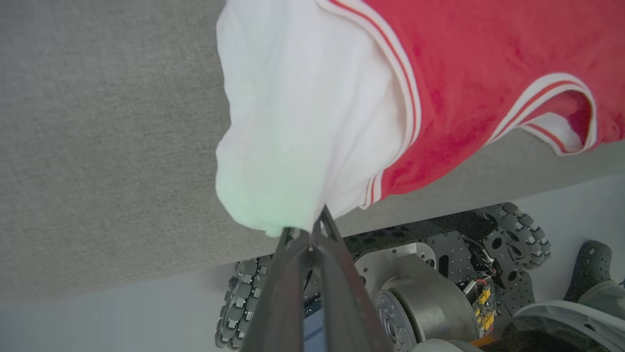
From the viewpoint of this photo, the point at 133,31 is 137mm away.
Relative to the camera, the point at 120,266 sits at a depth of 178mm.
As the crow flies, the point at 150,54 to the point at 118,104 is 38mm.
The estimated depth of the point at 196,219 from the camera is 177mm.
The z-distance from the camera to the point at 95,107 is 145mm.
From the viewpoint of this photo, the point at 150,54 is 141mm away.
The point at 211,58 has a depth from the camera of 146mm.
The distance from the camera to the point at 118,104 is 146mm.
